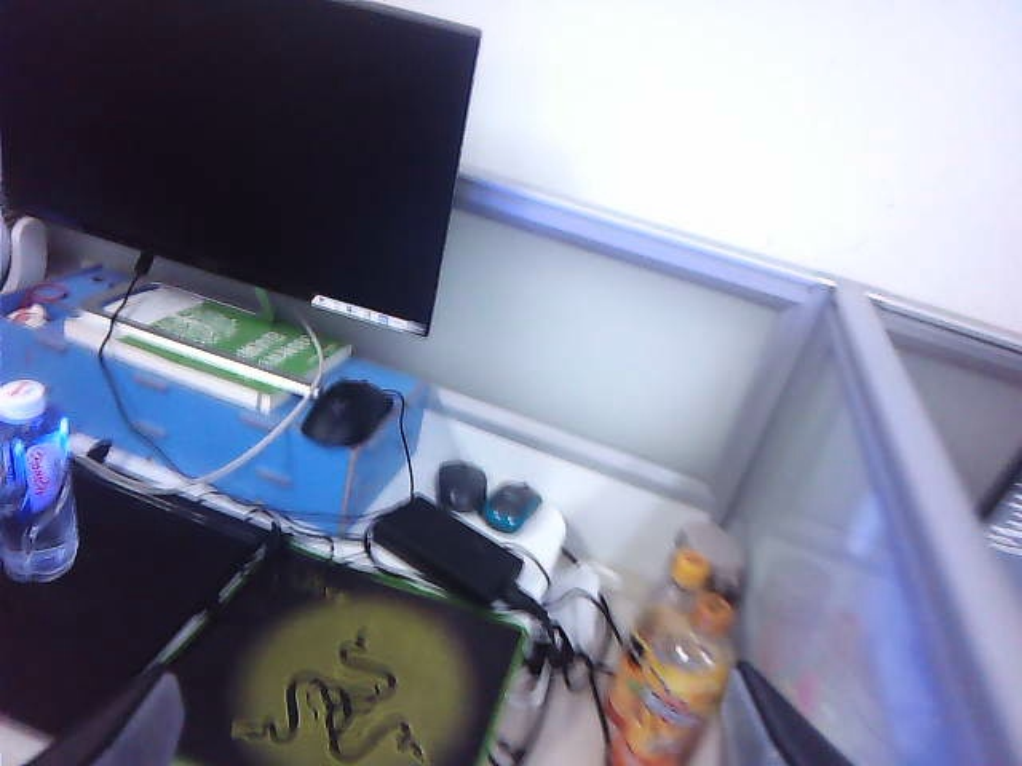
If the two objects switched spots, which would shift left in the camera's view, the white cap at (23, 398) or the mouse at (345, 414)? Answer: the mouse
For someone standing across from the camera and looking straight back at it, is the mouse at (345, 414) to the right or left of the bottle at (37, 495)? Answer: left
A horizontal line sweeps up the photo from the bottom edge. Which of the monitor at (267, 144) or the bottle at (37, 495) does it touch first? Answer: the bottle
If the photo were cut along a vertical line running between the white cap at (23, 398) and the monitor at (267, 144), which piece would hold the monitor at (267, 144), the right or left one? Answer: right
